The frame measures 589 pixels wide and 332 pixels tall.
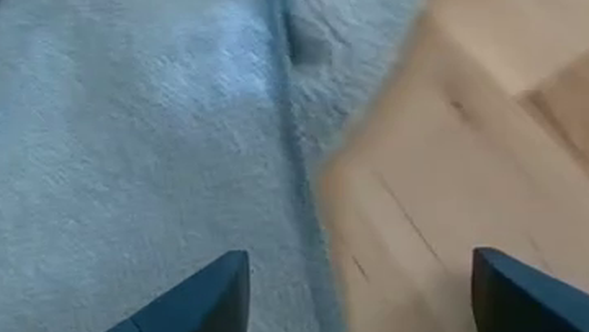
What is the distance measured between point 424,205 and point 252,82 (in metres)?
0.052

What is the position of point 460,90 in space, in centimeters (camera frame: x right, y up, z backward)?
(4.1, 1.8, -13.0)

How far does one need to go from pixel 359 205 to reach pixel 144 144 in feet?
0.186

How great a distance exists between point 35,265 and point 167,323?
0.078m

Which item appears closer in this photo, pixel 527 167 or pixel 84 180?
pixel 527 167

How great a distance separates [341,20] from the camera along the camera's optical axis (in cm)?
13.6

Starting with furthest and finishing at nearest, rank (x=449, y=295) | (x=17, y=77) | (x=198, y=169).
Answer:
(x=17, y=77) → (x=198, y=169) → (x=449, y=295)

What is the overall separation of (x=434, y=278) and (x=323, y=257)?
25 mm

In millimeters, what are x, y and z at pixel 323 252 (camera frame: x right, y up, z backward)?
(7, -19, -119)

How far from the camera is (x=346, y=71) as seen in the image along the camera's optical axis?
5.19 inches

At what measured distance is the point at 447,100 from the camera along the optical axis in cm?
13.0

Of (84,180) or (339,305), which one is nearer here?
(339,305)

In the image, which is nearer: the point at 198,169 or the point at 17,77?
the point at 198,169

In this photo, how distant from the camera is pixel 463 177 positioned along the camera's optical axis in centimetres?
12.0

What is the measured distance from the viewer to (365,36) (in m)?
0.135

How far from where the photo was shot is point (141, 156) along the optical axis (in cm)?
13.7

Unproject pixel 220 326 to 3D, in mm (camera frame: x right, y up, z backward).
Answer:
(-11, -25, -82)

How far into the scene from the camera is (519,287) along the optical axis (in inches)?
3.31

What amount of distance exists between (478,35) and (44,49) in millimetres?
123

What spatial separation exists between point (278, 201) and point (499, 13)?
2.94 inches

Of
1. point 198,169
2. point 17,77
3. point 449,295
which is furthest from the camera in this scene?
point 17,77

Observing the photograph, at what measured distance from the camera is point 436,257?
0.376 feet

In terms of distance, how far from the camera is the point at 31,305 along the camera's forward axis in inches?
5.11
